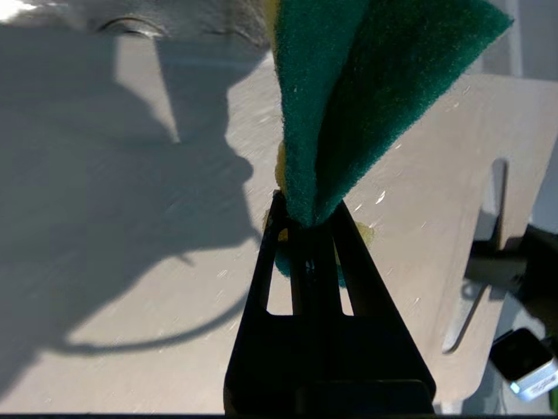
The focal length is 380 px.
### Find the depth of the spot at pixel (507, 274).
It's roughly 0.266m from the lens.

### Along the viewing direction, how far away is the spot at pixel (557, 302)?
About 0.244m from the camera.

### need distance the spot at pixel (474, 255) to the spot at pixel (507, 274)
~0.026m

